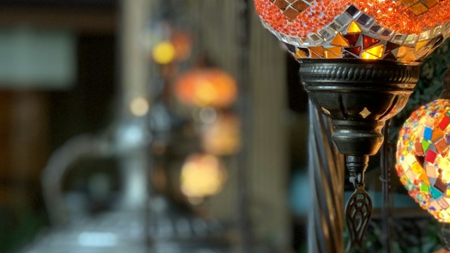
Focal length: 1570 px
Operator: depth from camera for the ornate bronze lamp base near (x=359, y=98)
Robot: Its depth is about 97.2 cm.
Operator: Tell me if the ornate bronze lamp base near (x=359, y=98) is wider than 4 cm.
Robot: Yep.
